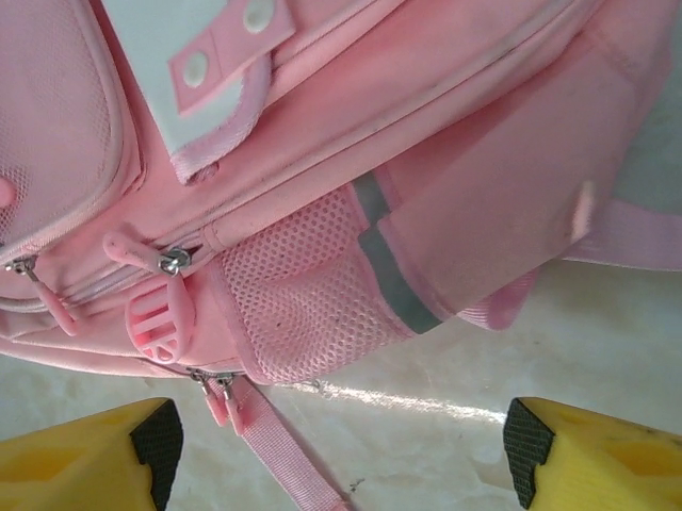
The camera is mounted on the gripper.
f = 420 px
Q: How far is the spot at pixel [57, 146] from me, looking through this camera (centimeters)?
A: 18.1 cm.
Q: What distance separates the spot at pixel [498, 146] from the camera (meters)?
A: Depth: 0.130 m.
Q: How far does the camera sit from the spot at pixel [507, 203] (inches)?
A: Around 5.1 in.
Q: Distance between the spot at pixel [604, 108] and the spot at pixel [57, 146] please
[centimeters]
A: Close to 21.1 cm.
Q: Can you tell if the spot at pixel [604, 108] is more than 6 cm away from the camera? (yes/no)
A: yes
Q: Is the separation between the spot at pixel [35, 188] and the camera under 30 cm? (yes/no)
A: yes
